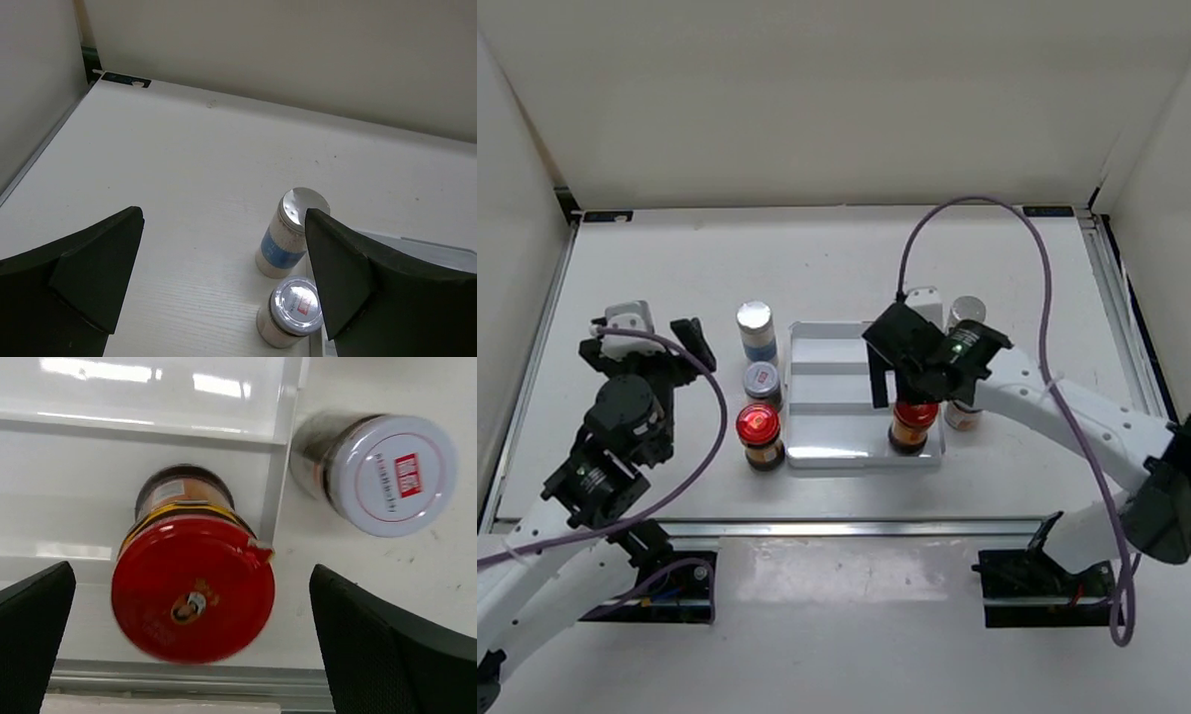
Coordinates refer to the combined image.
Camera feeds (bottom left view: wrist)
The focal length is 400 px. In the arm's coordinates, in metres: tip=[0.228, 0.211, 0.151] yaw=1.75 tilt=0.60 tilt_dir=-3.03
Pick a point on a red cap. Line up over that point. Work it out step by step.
Red cap: at (193, 590)
Spot straight below the gripper: (191, 574)
Gap right in the picture ≈ 0.001 m
Gap up in the picture ≈ -0.006 m
Picture right, in the arm's axes = (cos(yaw), sin(yaw)) = (cos(1.75), sin(1.75)) = (-0.178, 0.984)
Picture up, in the arm's axes = (-sin(yaw), cos(yaw)) = (-0.984, -0.178)
Move = gap right * picture right + gap up * picture up = 0.001 * (-0.178, 0.984) + (-0.006) * (-0.984, -0.178) = (0.006, 0.002) m
Target = tip + move = (0.228, 0.211) + (0.006, 0.002) = (0.234, 0.213) m
Distance to move = sqrt(0.006^2 + 0.002^2) = 0.006 m
Lined up already (within 0.02 m)? 0.006 < 0.02, so yes
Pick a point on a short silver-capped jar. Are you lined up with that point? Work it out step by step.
Short silver-capped jar: at (391, 473)
Spot straight below the gripper: (191, 574)
Gap right in the picture ≈ 0.097 m
Gap up in the picture ≈ 0.031 m
Picture right, in the arm's axes = (cos(yaw), sin(yaw)) = (cos(1.75), sin(1.75)) = (-0.178, 0.984)
Picture up, in the arm's axes = (-sin(yaw), cos(yaw)) = (-0.984, -0.178)
Move = gap right * picture right + gap up * picture up = 0.097 * (-0.178, 0.984) + 0.031 * (-0.984, -0.178) = (-0.048, 0.090) m
Target = tip + move = (0.228, 0.211) + (-0.048, 0.090) = (0.180, 0.301) m
Distance to move = sqrt((-0.048)^2 + 0.090^2) = 0.102 m
Lined up (within 0.02 m)? 0.102 >= 0.02, so no
